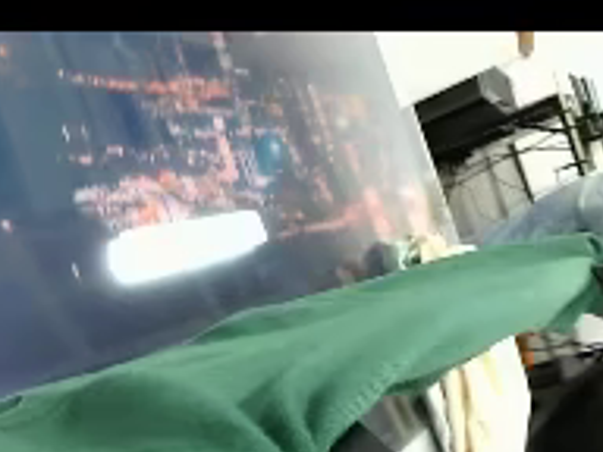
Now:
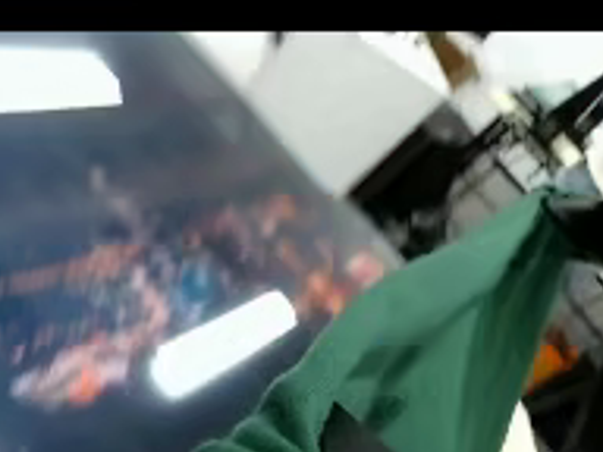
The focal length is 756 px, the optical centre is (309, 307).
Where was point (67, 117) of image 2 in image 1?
out of view
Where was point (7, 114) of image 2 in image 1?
out of view
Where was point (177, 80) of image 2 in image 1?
out of view
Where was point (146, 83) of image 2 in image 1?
out of view
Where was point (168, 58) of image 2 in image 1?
out of view
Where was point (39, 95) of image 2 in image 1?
out of view
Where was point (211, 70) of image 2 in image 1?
out of view
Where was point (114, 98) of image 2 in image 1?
out of view
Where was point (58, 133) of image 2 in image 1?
out of view
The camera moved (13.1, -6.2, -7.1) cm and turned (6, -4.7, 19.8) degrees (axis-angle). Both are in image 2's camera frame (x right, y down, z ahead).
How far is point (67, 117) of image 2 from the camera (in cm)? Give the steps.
In image 1: out of view, so can't triangulate
Depth by eye ≈ 95.7 cm
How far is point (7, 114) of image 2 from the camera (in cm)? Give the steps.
In image 1: out of view, so can't triangulate
Depth by eye ≈ 88.5 cm
